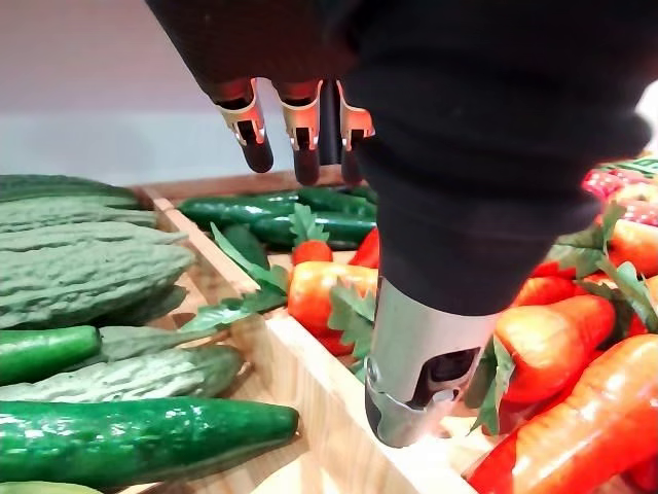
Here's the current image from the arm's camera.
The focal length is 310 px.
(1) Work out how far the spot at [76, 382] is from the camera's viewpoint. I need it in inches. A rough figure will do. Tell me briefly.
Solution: Roughly 7 in.
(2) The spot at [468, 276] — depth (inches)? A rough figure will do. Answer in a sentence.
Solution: I'd say 3 in.
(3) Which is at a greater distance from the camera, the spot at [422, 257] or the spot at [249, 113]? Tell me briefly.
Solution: The spot at [249, 113].
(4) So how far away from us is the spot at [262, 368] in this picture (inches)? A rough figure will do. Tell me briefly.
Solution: Looks like 9 in.
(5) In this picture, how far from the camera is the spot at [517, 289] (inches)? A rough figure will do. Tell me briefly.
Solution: Maybe 3 in.
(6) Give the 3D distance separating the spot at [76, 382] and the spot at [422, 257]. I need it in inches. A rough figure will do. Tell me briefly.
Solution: Estimated: 8 in.
